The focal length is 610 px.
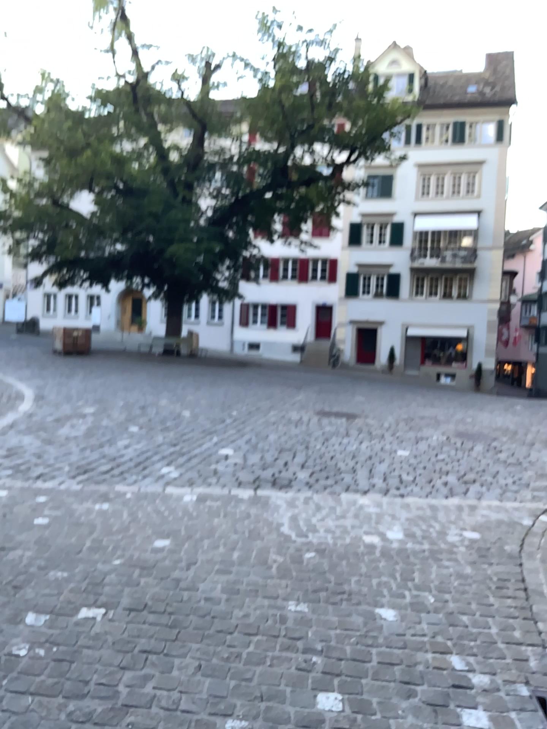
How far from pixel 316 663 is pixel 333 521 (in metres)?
1.83

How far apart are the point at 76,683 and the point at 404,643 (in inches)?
54.0

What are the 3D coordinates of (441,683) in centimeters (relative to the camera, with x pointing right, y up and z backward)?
(67, -129, -241)

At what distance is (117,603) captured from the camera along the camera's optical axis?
9.35ft

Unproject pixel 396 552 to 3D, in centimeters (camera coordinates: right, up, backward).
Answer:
(76, -120, -377)

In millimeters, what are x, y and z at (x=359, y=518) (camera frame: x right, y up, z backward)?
(617, -1154, -4375)

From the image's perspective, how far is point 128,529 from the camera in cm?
382

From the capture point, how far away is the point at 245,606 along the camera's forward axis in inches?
115

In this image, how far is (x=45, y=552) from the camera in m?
3.37

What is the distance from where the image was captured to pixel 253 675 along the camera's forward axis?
7.70 ft

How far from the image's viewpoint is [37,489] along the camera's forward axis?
14.2ft

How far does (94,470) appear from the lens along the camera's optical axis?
4887 mm

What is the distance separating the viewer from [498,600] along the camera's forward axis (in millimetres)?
3180

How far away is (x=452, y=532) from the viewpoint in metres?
4.15

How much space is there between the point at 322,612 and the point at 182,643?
720 millimetres
